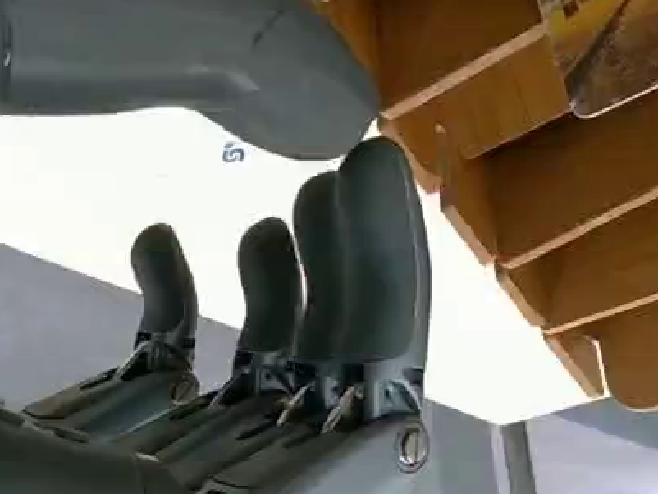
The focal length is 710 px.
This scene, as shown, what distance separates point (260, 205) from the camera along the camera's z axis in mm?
330

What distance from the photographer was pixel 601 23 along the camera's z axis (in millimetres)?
133

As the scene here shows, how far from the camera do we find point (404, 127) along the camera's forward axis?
169 mm

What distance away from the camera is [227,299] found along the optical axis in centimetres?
42.8

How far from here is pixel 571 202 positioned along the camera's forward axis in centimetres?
17.4
